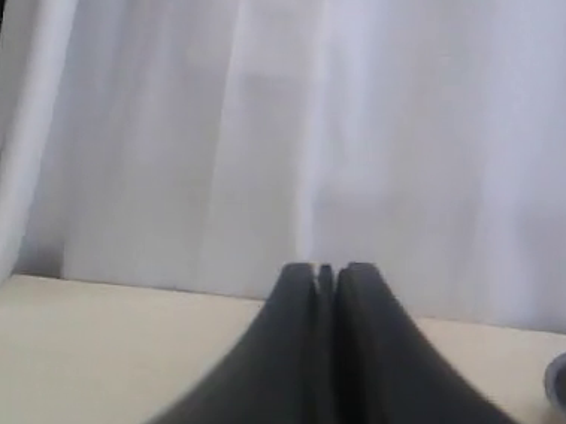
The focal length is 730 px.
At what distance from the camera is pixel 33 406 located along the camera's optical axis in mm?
534

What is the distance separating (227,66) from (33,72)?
159mm

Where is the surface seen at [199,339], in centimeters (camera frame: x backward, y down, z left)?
(-64.1, 10.7, 7.0)

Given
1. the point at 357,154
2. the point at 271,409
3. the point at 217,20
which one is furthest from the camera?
the point at 357,154

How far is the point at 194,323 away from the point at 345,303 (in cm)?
57.7

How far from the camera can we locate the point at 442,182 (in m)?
0.681

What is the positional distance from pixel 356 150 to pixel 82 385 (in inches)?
11.82

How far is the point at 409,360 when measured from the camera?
0.085 metres

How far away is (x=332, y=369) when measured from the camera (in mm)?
108

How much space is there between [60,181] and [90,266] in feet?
0.282

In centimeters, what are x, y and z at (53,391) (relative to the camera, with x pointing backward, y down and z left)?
(-55.3, 12.7, 16.2)

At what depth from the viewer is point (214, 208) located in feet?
2.258

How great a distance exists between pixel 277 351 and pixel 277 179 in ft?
1.932

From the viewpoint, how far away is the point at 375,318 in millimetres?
96

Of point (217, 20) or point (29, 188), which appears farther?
point (29, 188)

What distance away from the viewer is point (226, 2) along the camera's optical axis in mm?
619

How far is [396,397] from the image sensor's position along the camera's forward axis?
7.7 cm

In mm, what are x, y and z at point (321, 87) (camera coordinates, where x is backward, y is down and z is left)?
(-644, -110, -34)

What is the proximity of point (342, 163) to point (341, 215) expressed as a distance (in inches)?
2.01

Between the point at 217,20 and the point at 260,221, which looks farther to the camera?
the point at 260,221

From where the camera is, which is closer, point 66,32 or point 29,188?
point 66,32

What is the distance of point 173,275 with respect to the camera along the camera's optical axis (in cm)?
71.7

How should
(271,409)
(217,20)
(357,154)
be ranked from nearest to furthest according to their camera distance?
(271,409), (217,20), (357,154)
